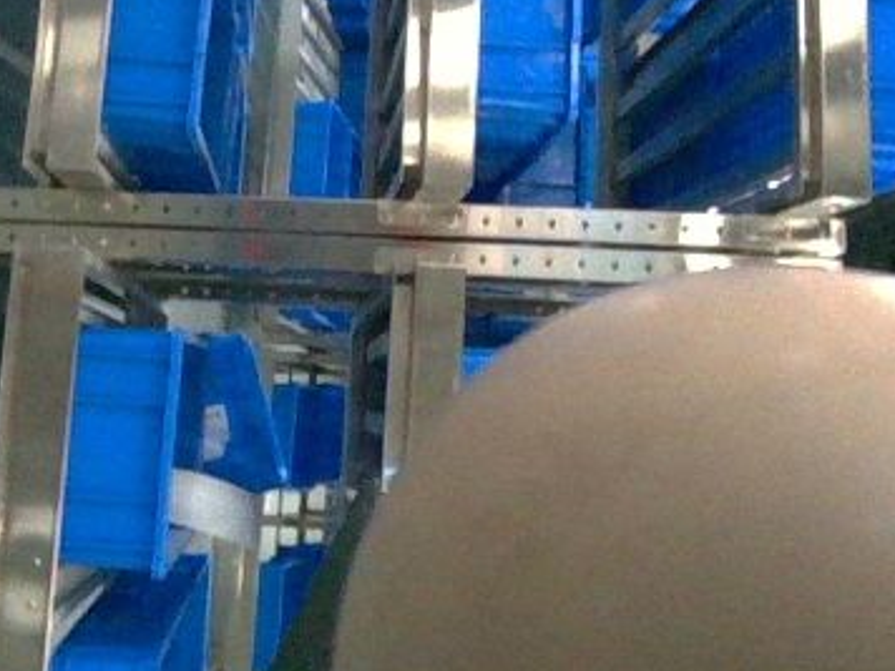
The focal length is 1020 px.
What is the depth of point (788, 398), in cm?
7.1
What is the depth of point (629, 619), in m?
0.067
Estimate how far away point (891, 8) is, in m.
1.463
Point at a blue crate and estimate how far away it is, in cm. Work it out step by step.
Location: (137, 393)
Edges: (122, 569), (145, 331)
Span in the image = sqrt((145 - 122)^2 + (569 - 331)^2) = 239 px
Real span ≈ 32.9 cm
Depth = focal length * real span / span in the image = 1020 * 32.9 / 239 = 140.4 cm
